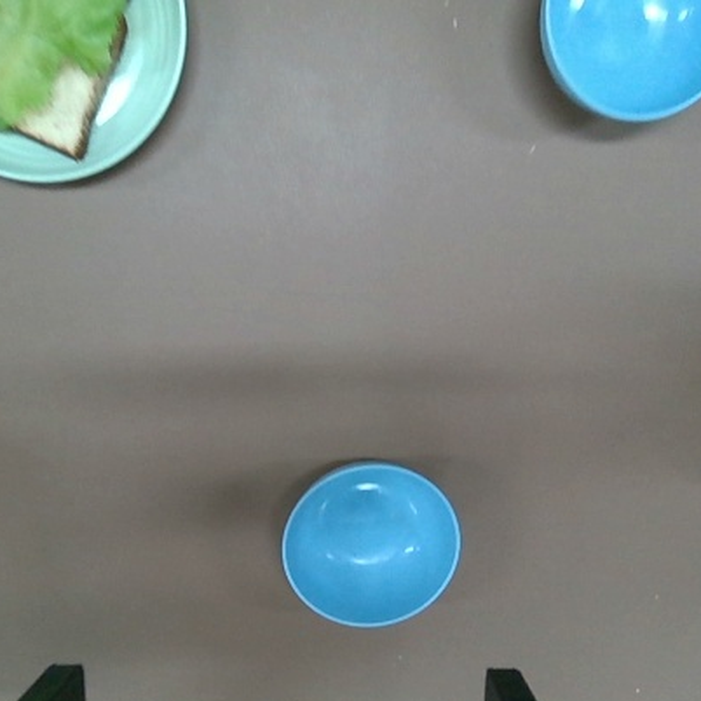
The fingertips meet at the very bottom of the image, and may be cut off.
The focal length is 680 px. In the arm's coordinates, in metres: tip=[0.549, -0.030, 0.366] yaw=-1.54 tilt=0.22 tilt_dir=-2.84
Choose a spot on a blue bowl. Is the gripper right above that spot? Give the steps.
Blue bowl: pixel (374, 536)
Going straight down, the gripper lands at: (286, 363)
Offset right in the image ≈ 0.065 m
Offset up in the image ≈ -0.143 m
Image right, in the arm's axes = (cos(yaw), sin(yaw)) = (cos(-1.54), sin(-1.54)) = (0.031, -1.000)
Image up, in the arm's axes = (-sin(yaw), cos(yaw)) = (1.000, 0.031)
Move = offset right × image right + offset up × image up = 0.065 × (0.031, -1.000) + (-0.143) × (1.000, 0.031) = (-0.141, -0.069) m
Target = tip + move = (0.549, -0.030) + (-0.141, -0.069) = (0.408, -0.099) m
Distance to move = √((-0.141)² + (-0.069)²) = 0.157 m
Lined up (within 0.02 m)? 0.157 ≥ 0.02, so no
